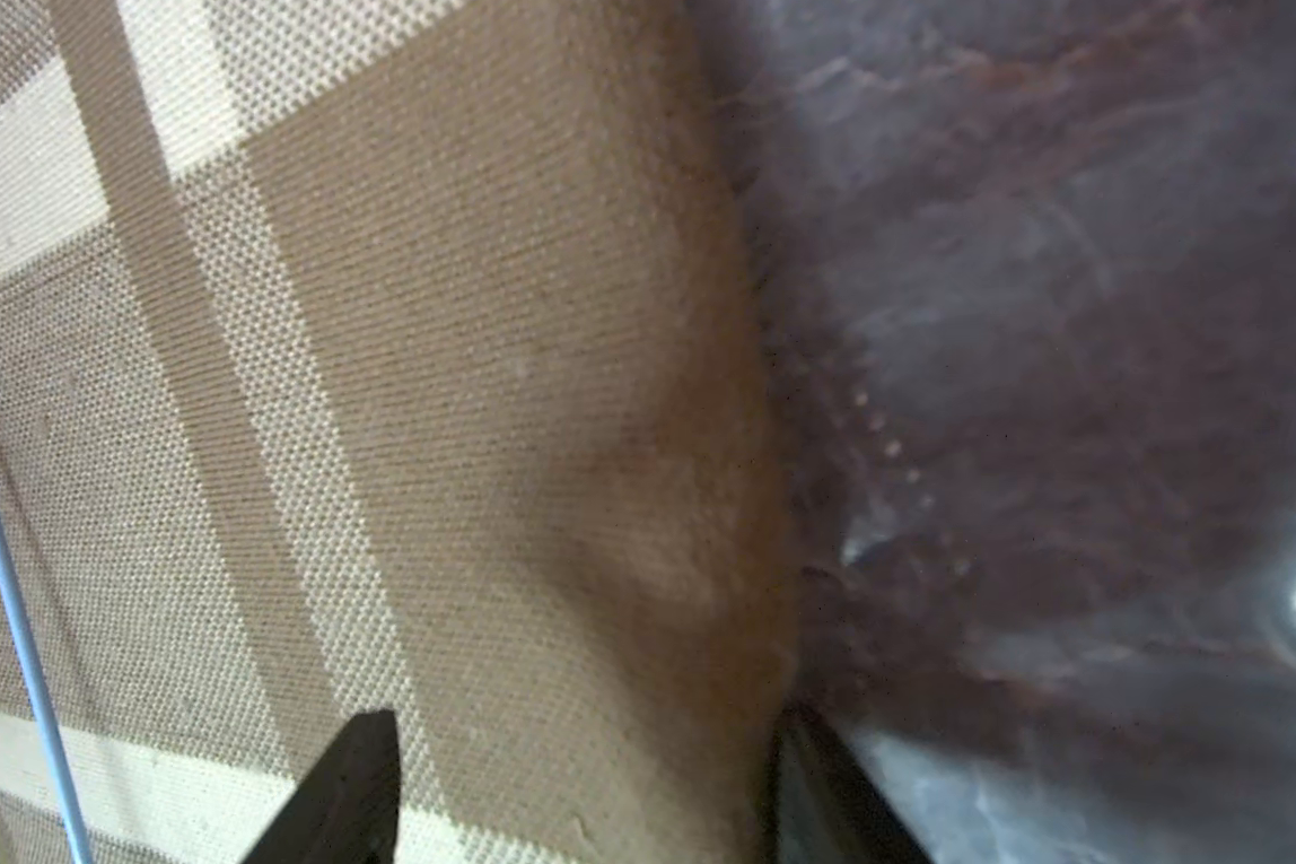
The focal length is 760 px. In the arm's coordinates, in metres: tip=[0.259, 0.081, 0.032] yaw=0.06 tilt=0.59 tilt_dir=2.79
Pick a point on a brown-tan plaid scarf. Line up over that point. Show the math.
Brown-tan plaid scarf: pixel (271, 1)
Spot straight below the gripper: (624, 699)
Error right in the picture ~ -0.061 m
Error up in the picture ~ 0.089 m
Picture right, in the arm's axes = (cos(yaw), sin(yaw)) = (cos(0.06), sin(0.06)) = (0.998, 0.060)
Picture up, in the arm's axes = (-sin(yaw), cos(yaw)) = (-0.060, 0.998)
Move = error right * picture right + error up * picture up = -0.061 * (0.998, 0.060) + 0.089 * (-0.060, 0.998) = (-0.066, 0.085) m
Goal = tip + move = (0.259, 0.081) + (-0.066, 0.085) = (0.193, 0.166) m
Length of the move = sqrt((-0.066)**2 + 0.085**2) = 0.108 m
Lined up already (within 0.02 m)? 0.108 >= 0.02, so no
